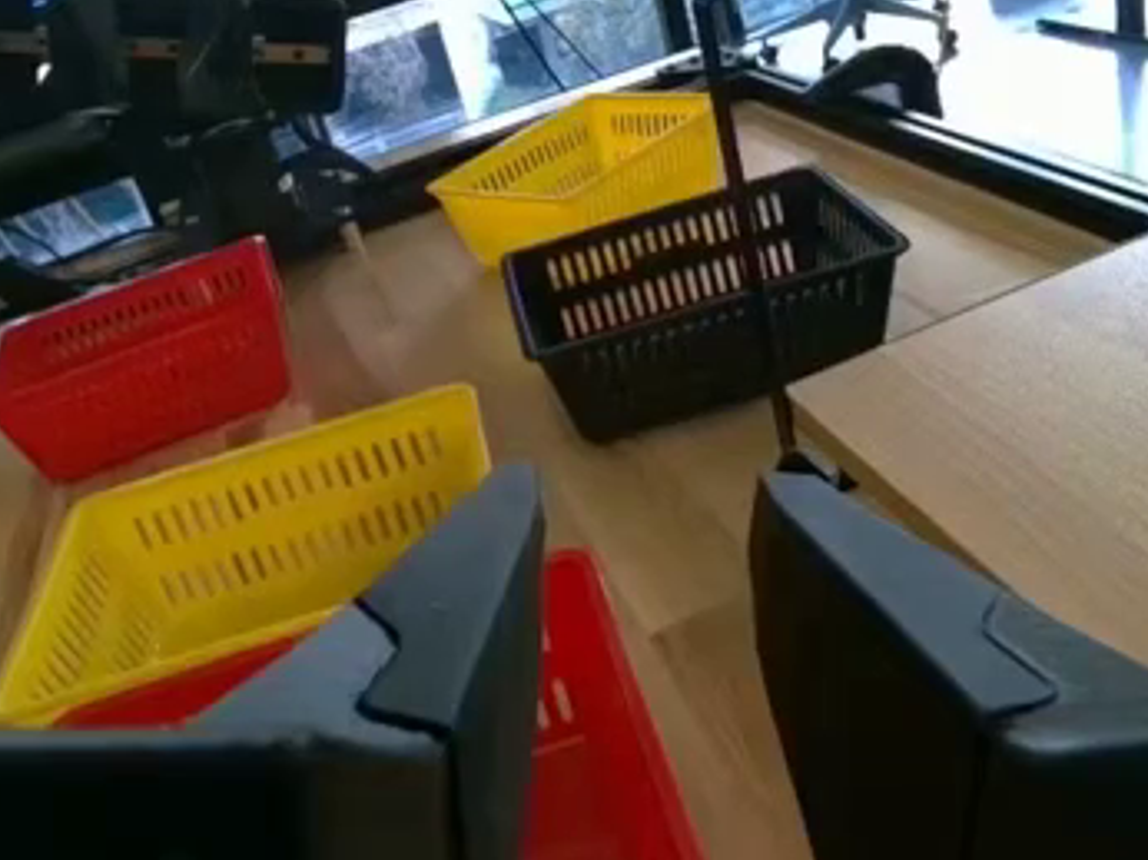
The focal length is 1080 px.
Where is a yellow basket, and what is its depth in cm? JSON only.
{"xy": [217, 552], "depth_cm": 40.5}
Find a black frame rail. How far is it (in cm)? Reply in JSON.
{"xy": [1020, 184], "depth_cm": 55.5}
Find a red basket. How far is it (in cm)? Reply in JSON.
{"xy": [137, 366], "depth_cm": 52.4}
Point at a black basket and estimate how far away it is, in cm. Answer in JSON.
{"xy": [608, 340], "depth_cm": 41.9}
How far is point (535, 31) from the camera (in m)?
3.639
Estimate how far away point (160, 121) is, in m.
0.696
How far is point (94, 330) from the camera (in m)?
0.578
